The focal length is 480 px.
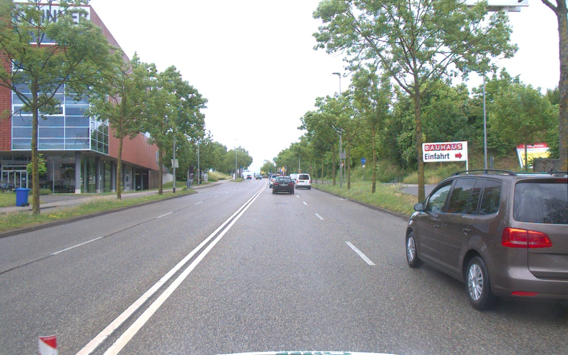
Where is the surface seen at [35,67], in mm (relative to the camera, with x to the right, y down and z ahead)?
(-9417, -3787, 17764)

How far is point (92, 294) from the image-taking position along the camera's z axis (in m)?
6.44

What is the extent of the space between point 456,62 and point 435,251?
14669 millimetres

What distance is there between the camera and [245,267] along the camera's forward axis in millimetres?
7957

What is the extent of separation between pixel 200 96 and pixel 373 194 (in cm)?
1743

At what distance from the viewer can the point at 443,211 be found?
7.19 metres

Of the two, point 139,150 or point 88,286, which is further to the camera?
point 139,150

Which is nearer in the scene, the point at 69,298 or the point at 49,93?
the point at 69,298

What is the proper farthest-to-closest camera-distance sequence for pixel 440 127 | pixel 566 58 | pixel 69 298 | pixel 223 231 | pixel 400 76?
pixel 440 127 → pixel 400 76 → pixel 223 231 → pixel 566 58 → pixel 69 298

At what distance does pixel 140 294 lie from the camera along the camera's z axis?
6286 mm

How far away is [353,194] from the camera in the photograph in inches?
1297

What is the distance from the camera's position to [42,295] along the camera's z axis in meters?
6.48

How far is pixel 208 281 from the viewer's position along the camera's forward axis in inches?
274

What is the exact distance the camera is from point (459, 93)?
53208 millimetres

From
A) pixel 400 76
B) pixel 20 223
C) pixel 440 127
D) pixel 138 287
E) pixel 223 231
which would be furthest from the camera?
pixel 440 127

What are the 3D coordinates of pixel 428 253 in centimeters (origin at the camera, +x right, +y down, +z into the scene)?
(223, 119, 762)

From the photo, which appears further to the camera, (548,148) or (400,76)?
(548,148)

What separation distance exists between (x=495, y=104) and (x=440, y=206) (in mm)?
25748

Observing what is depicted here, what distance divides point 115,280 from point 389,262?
15.3 feet

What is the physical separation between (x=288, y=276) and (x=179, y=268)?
1.91 m

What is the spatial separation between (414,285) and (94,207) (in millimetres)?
20340

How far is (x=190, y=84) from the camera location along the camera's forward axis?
124 feet

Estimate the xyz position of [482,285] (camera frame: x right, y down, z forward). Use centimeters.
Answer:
(225, 122, 556)
